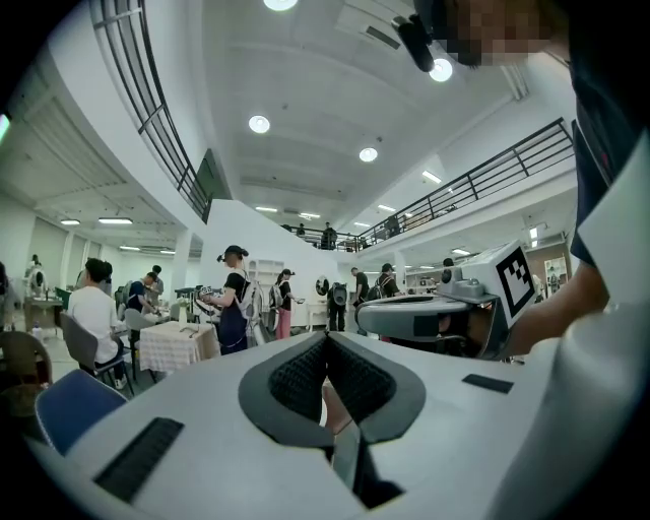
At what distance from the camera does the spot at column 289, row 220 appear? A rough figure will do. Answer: 1003 centimetres
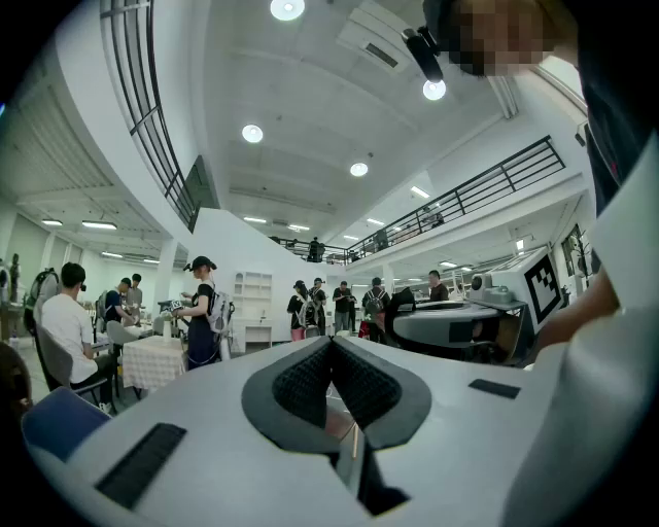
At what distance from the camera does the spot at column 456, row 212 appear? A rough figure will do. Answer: 403 centimetres
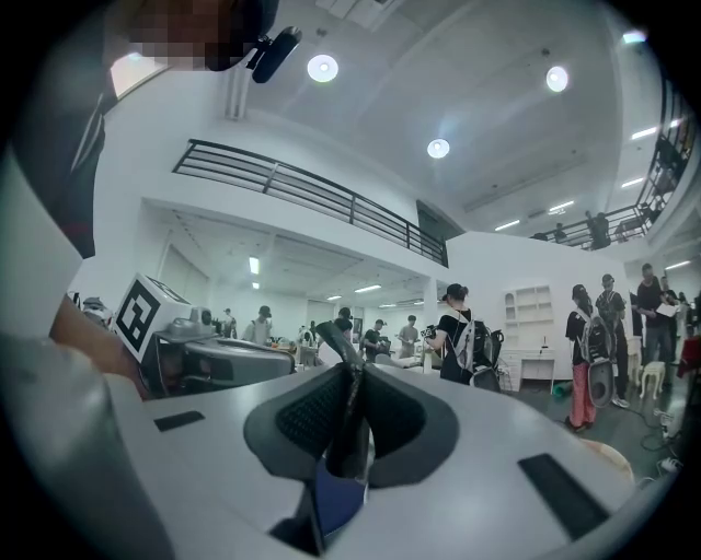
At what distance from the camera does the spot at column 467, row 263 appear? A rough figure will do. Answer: 423 centimetres
